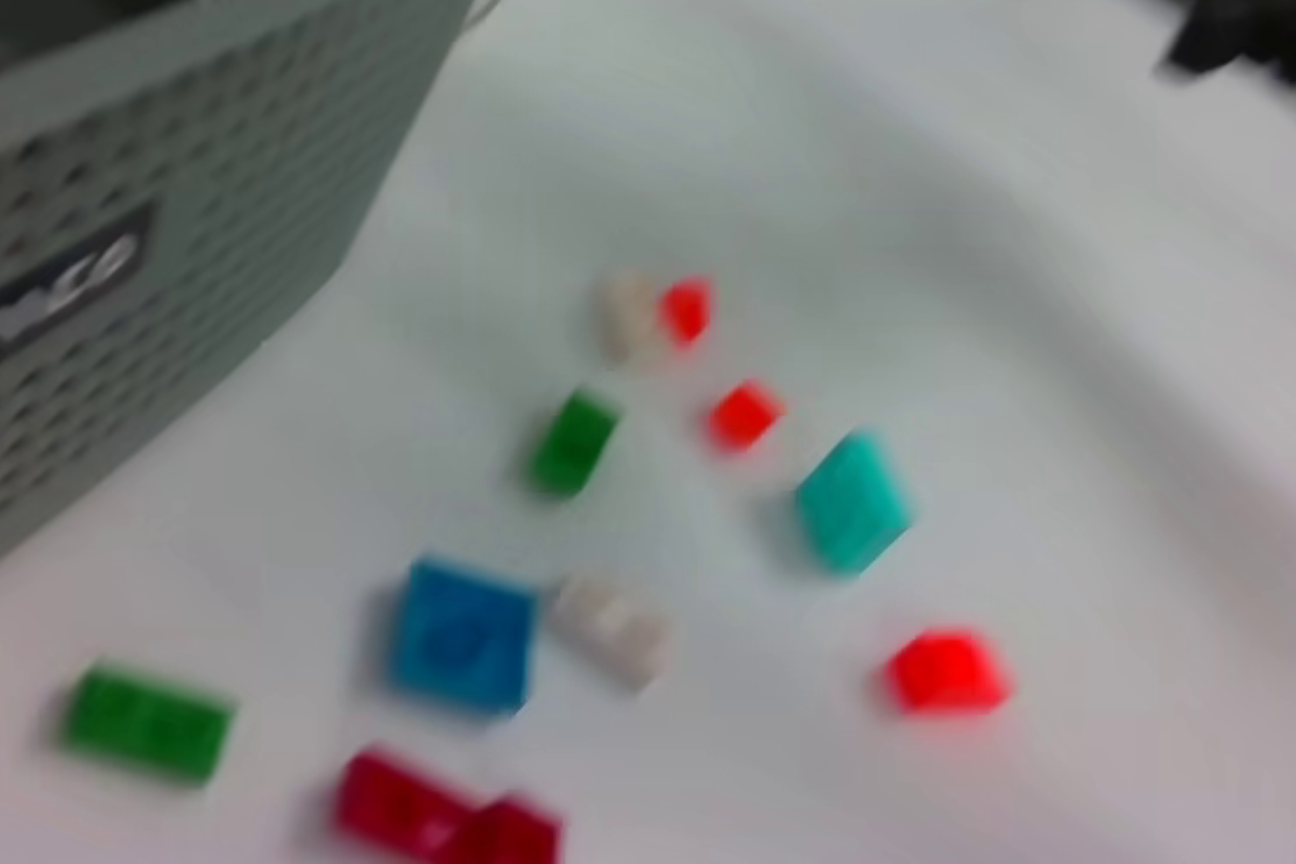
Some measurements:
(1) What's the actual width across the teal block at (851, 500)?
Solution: 3.6 centimeters
